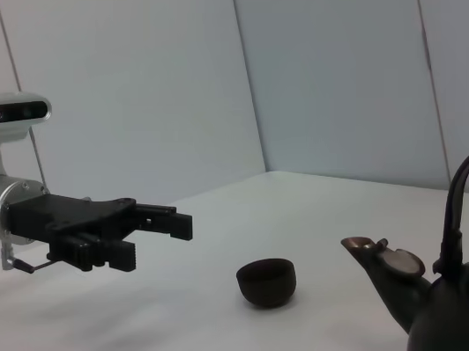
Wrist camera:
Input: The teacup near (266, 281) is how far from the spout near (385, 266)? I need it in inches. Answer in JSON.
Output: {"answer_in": 6.9}
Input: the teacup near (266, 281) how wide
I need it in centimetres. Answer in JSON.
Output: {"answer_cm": 4.8}
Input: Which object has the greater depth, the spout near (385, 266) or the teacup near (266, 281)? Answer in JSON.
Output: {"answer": "teacup"}
